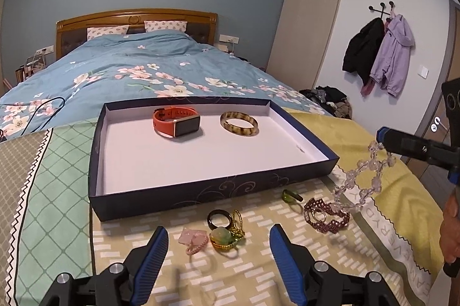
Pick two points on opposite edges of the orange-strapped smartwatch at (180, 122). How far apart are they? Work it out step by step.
Real span ≈ 6.4 cm
Endpoints: (152, 122), (200, 122)
Span in pixels = 200 - 152 = 48 px
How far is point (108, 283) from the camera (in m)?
0.060
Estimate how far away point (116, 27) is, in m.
1.317
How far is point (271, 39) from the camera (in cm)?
213.3
